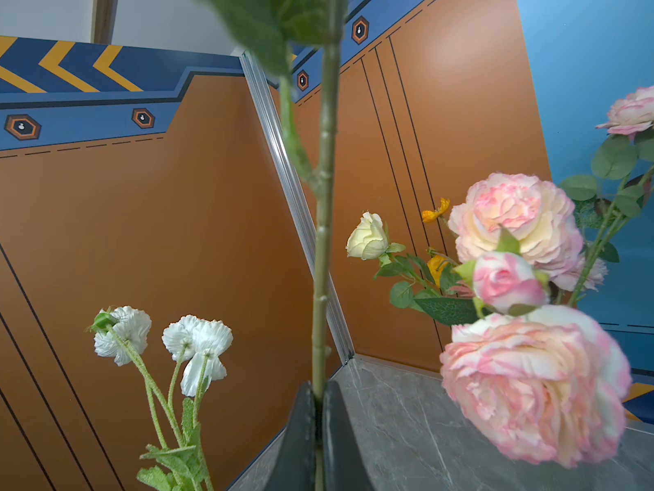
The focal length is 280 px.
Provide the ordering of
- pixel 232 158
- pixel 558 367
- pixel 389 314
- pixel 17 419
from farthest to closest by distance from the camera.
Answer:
pixel 389 314, pixel 232 158, pixel 17 419, pixel 558 367

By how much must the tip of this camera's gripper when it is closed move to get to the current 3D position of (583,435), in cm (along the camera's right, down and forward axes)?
(11.0, 2.6, 2.3)

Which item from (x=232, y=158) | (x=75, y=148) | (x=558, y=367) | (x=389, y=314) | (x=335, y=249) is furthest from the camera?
(x=335, y=249)

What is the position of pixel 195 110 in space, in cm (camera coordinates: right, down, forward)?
(-33.7, -32.3, 68.9)

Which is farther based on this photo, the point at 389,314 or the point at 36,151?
the point at 389,314

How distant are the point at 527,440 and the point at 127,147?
0.751 meters

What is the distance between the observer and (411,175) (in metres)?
0.620

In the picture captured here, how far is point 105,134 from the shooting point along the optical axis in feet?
1.835

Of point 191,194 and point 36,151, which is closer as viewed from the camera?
point 36,151

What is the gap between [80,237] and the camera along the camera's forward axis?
20.53 inches

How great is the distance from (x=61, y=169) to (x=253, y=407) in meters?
0.657

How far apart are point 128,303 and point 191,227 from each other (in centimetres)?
19.9

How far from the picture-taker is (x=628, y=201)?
0.985 ft

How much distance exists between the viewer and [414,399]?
67.2 centimetres

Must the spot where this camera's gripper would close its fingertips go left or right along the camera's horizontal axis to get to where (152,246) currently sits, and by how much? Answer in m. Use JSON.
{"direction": "left", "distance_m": 0.385}

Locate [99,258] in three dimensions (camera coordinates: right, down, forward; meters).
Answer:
(-0.453, 0.024, 0.540)

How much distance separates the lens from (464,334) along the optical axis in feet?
0.519

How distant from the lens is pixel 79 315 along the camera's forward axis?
1.683 ft

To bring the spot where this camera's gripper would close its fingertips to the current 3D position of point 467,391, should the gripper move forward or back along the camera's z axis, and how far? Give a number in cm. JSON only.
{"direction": "forward", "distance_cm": 5.1}

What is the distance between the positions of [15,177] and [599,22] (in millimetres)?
936

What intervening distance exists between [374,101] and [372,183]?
0.579 feet

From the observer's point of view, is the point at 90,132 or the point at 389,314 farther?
the point at 389,314

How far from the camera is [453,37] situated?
0.480 m

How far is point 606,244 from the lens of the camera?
338 mm

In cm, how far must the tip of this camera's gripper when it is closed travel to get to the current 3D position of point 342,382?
78.8

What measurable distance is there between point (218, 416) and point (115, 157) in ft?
1.967

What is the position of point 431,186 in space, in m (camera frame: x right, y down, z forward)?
(0.226, -0.121, 0.599)
